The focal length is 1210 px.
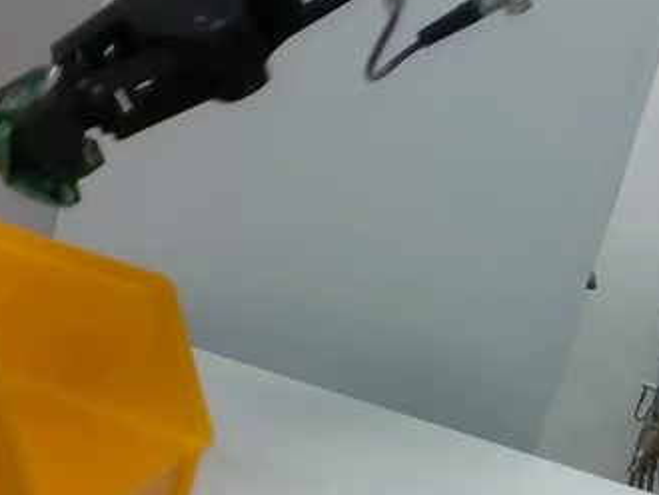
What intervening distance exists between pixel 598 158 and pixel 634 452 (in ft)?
5.915

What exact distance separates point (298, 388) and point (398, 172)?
18.4cm

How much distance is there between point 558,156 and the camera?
2.956 feet

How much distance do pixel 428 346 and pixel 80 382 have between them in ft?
1.476

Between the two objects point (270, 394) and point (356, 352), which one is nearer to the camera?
point (270, 394)

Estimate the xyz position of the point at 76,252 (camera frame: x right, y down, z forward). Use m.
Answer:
(-0.105, 0.002, 0.512)

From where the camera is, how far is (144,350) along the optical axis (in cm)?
50.6

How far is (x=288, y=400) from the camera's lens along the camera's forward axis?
78.9 centimetres

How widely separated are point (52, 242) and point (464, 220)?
0.449 m

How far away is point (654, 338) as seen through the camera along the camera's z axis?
2.602m

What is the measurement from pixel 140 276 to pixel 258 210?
405mm

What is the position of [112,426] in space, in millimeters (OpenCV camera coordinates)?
(-91, 75, 510)

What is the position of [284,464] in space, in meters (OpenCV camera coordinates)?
(-0.025, 0.122, 0.677)

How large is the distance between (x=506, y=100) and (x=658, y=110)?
1787mm

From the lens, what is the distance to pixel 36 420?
20.41 inches

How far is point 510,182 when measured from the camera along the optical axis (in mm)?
903

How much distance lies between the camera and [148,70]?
49.4 cm

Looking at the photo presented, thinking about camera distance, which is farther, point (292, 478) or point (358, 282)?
point (358, 282)

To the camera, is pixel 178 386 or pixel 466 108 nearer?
pixel 178 386

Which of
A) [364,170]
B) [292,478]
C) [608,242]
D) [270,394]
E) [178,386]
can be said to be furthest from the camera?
[608,242]

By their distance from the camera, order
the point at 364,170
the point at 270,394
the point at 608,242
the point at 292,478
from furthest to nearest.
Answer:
the point at 608,242, the point at 364,170, the point at 270,394, the point at 292,478

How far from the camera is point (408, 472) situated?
28.07 inches

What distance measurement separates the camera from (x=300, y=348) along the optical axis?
92.6cm
